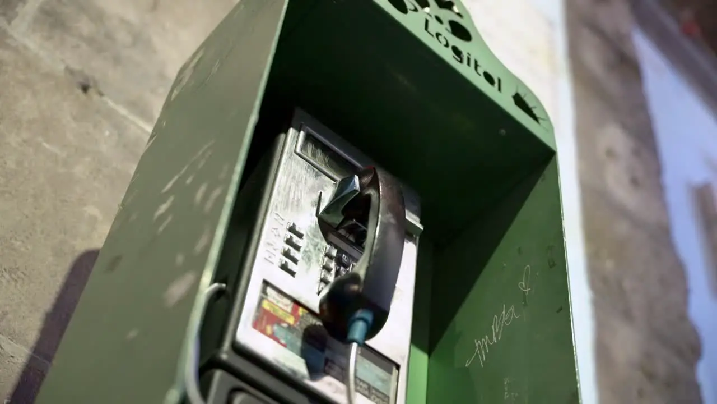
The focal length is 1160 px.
Input: The telephone handset @ (378,250) and the small display screen @ (325,157): which of them is farther from the lens?
Output: small display screen
Input: Measure the telephone handset @ (378,250) to the small display screen @ (325,157), straight line. (Unit: meters) Leave out the unit.
Output: 0.25
Input: I want to know how far the telephone keypad is from the camera. (Unit: meters) Leave out the unit.
Output: 1.38
Input: Roughly how long would you say the telephone handset @ (378,250) is in meters? Leave out the unit.
Output: 0.20
